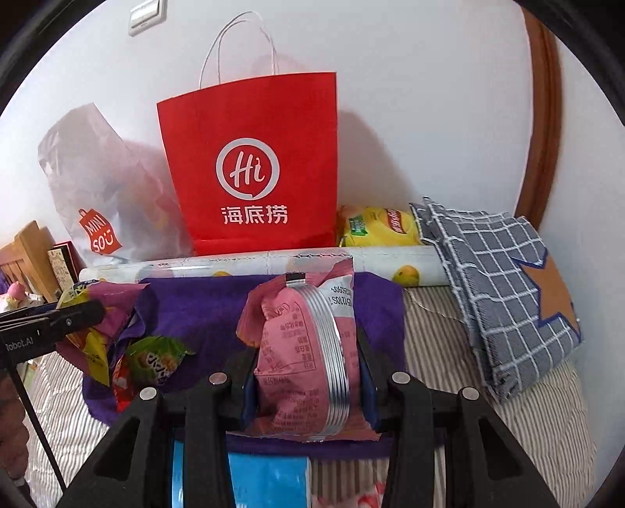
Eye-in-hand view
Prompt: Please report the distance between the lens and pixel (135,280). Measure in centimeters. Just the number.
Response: 30.7

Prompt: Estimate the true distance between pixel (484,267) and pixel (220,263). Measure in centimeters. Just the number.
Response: 37.3

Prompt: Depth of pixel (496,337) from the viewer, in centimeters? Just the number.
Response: 19.5

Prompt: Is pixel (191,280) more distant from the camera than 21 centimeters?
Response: Yes

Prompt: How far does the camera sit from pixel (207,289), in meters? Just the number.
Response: 0.304

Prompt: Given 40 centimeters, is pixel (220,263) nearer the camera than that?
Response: Yes

